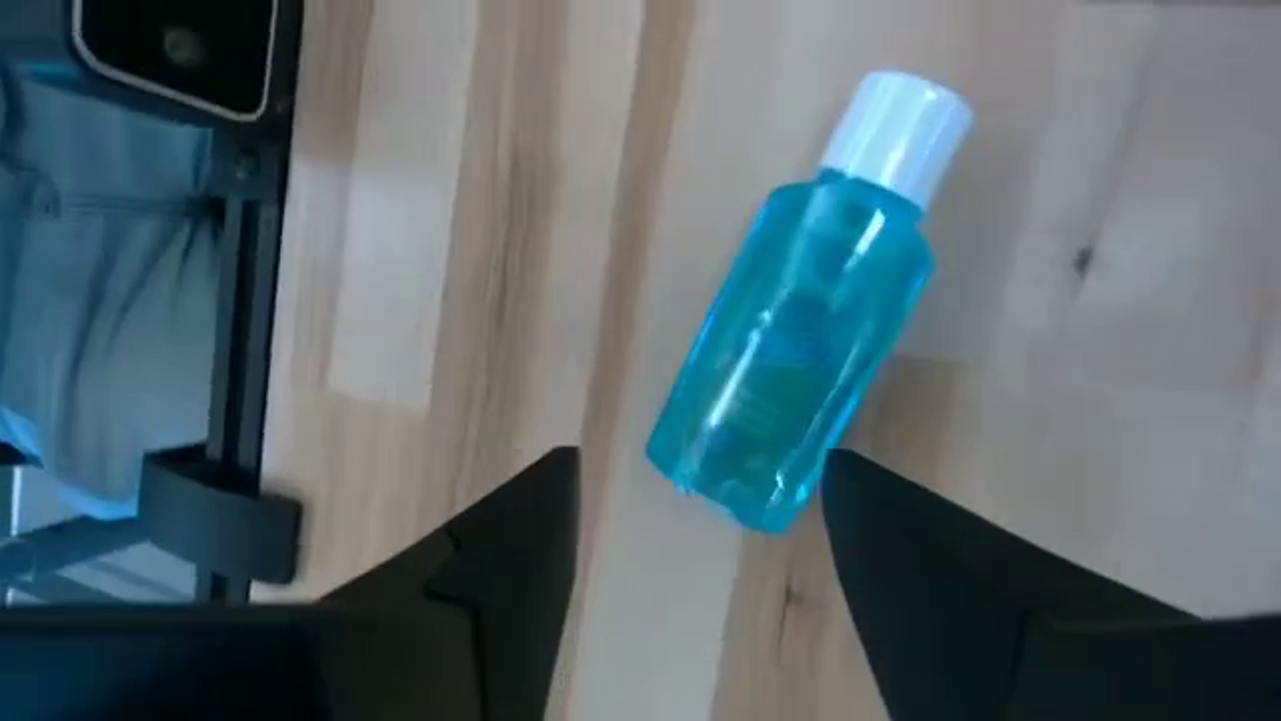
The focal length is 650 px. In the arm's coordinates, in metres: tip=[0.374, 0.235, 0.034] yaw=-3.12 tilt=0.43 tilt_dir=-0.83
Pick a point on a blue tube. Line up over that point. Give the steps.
Blue tube: pixel (793, 345)
Where the gripper would land: (723, 453)
Error right in the image ≈ 0.013 m
Error up in the image ≈ 0.022 m
Image right, in the arm's axes = (cos(yaw), sin(yaw)) = (cos(-3.12), sin(-3.12)) = (-1.000, -0.022)
Image up, in the arm's axes = (-sin(yaw), cos(yaw)) = (0.022, -1.000)
Move = error right × image right + error up × image up = 0.013 × (-1.000, -0.022) + 0.022 × (0.022, -1.000) = (-0.013, -0.022) m
Goal = tip + move = (0.374, 0.235) + (-0.013, -0.022) = (0.361, 0.213) m
Distance to move = √((-0.013)² + (-0.022)²) = 0.026 m
Already lined up (within 0.02 m)? 0.026 ≥ 0.02, so no
